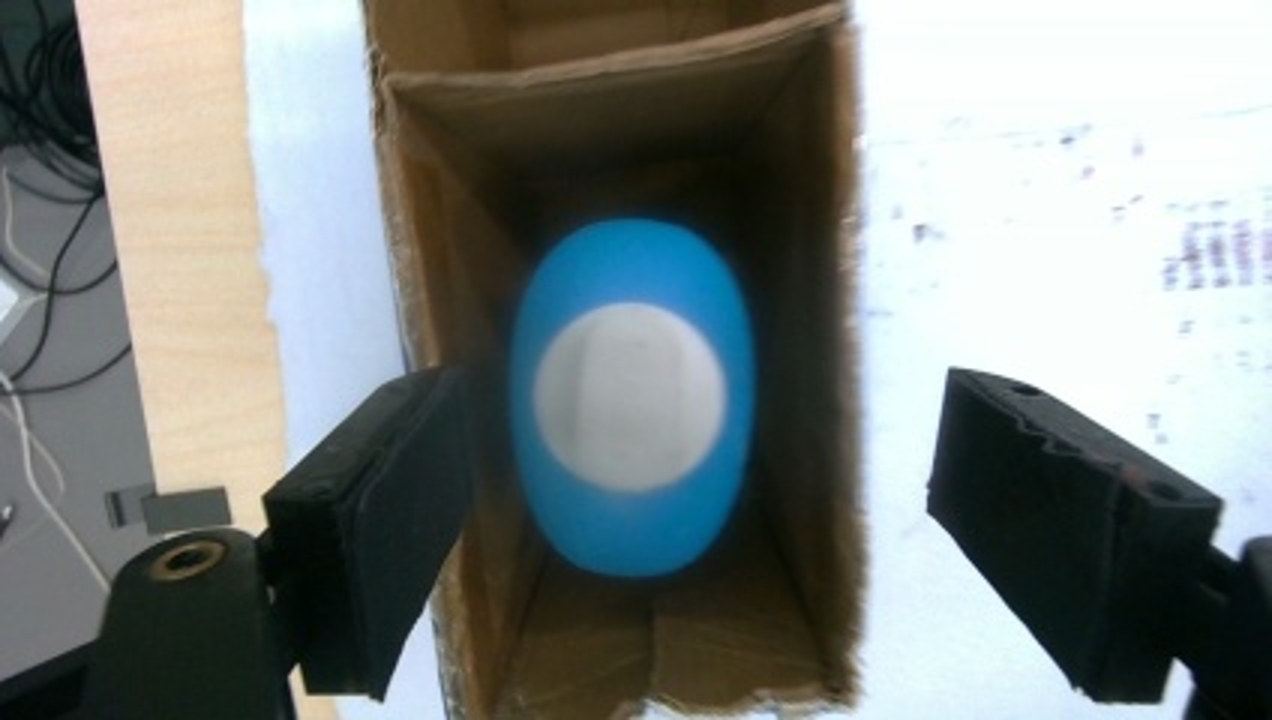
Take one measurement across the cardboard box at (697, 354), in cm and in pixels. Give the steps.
Actual size ≈ 9.6 cm
Endpoints: (416, 360), (854, 351)
Size in the image = √((854 − 416)² + (360 − 351)²) = 438 px
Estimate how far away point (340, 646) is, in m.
0.07
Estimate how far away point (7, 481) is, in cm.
104.9
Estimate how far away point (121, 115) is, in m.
0.32
